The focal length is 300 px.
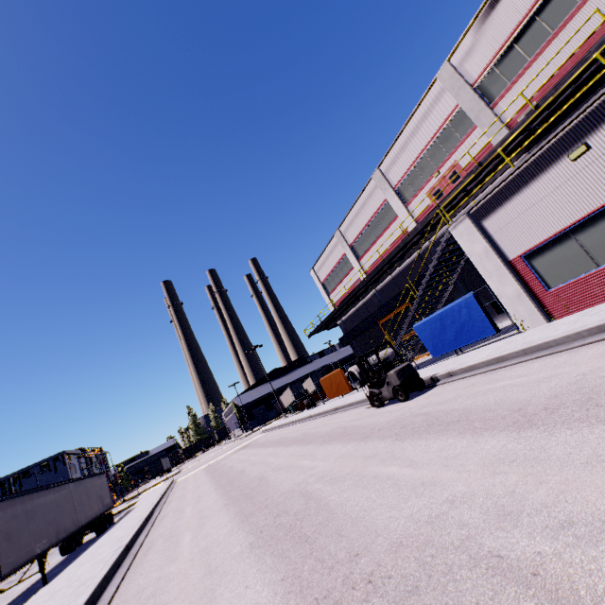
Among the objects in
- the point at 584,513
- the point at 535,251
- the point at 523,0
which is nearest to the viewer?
the point at 584,513

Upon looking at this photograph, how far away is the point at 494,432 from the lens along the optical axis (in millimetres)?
4875

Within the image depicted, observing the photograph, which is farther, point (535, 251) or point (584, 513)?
point (535, 251)

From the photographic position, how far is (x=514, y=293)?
11227 mm

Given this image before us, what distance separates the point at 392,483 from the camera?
16.3 ft

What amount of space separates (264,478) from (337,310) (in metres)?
21.7

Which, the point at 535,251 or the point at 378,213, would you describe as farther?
the point at 378,213

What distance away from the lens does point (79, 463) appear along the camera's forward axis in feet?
261

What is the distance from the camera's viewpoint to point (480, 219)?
11672mm

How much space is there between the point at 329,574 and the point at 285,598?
22.0 inches

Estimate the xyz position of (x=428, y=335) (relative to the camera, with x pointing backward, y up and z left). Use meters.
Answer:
(-15.27, -1.65, -6.37)

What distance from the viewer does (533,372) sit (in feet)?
22.4

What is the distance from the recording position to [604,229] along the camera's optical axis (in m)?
8.91

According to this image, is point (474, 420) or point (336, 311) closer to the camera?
point (474, 420)

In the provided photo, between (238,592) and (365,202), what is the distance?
27.6 metres

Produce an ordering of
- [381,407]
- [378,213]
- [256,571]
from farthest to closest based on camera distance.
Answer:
[378,213], [381,407], [256,571]

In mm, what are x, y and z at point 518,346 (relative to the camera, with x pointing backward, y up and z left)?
(-9008, -1309, -6432)

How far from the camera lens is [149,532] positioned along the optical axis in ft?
38.1

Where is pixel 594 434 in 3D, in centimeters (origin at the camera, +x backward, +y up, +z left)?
(-351, -153, -338)

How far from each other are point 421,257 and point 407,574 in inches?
864

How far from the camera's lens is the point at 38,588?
44.0 ft

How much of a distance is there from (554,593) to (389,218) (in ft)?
85.8

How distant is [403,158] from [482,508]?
79.6ft
